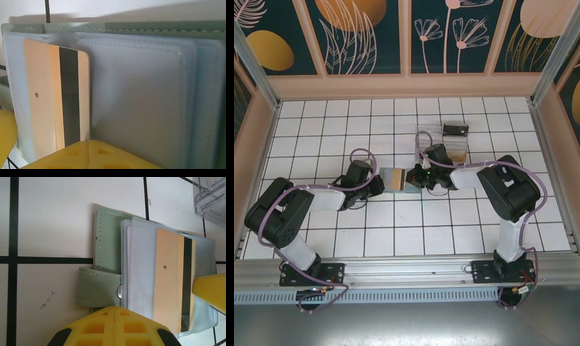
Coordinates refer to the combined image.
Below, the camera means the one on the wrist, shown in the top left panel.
[request] how much left or right till im lined up with the tan credit card @ (42,99)
Use cm. Answer in JSON. Positive means right.
[reply] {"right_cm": -2.5}
[request] How far above or below the gripper's pointing line is the tan credit card @ (42,99) in the wrist camera image, in cm? Answer in JSON. Positive means down.
[reply] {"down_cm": -1.0}
[request] How far does the camera sit from the tan credit card @ (42,99), in cm? Answer in JSON.
[reply] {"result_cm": 11.3}
